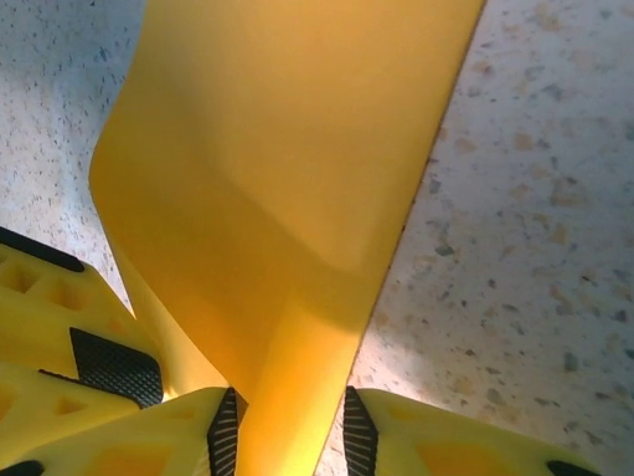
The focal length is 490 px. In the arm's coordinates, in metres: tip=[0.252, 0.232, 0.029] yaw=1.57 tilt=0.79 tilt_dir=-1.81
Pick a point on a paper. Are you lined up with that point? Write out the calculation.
Paper: at (294, 113)
Going straight down, the gripper lands at: (361, 363)
Gap right in the picture ~ -0.019 m
Gap up in the picture ~ 0.054 m
Picture right, in the arm's axes = (cos(yaw), sin(yaw)) = (cos(1.57), sin(1.57)) = (0.001, 1.000)
Picture up, in the arm's axes = (-sin(yaw), cos(yaw)) = (-1.000, 0.001)
Move = gap right * picture right + gap up * picture up = -0.019 * (0.001, 1.000) + 0.054 * (-1.000, 0.001) = (-0.054, -0.019) m
Target = tip + move = (0.252, 0.232) + (-0.054, -0.019) = (0.198, 0.213) m
Distance to move = sqrt((-0.054)**2 + (-0.019)**2) = 0.057 m
Lined up (within 0.02 m)? 0.057 >= 0.02, so no
